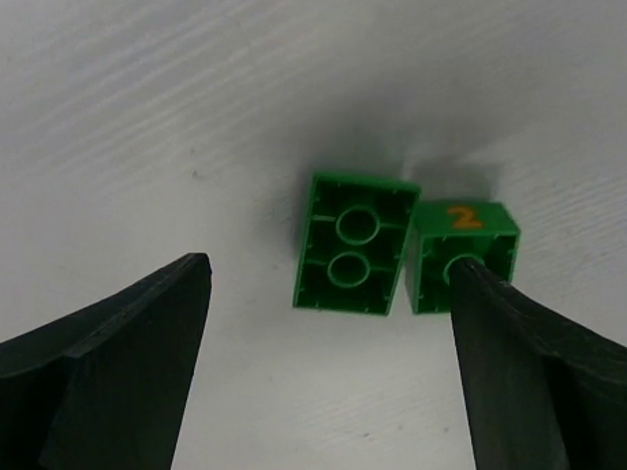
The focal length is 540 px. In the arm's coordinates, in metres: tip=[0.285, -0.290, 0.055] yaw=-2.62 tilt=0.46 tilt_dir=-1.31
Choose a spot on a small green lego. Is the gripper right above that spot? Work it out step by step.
Small green lego: at (358, 219)
Going straight down, the gripper lands at: (322, 246)
Gap right in the image ≈ 0.011 m
Gap up in the image ≈ 0.007 m
Image right, in the arm's axes = (cos(yaw), sin(yaw)) = (cos(-2.62), sin(-2.62)) = (-0.867, -0.498)
Image up, in the arm's axes = (-sin(yaw), cos(yaw)) = (0.498, -0.867)
Move = gap right × image right + gap up × image up = 0.011 × (-0.867, -0.498) + 0.007 × (0.498, -0.867) = (-0.006, -0.012) m
New position = tip + move = (0.285, -0.290) + (-0.006, -0.012) = (0.279, -0.302) m
Distance to move = √((-0.006)² + (-0.012)²) = 0.013 m
Lined up (within 0.02 m)? 0.013 < 0.02, so yes
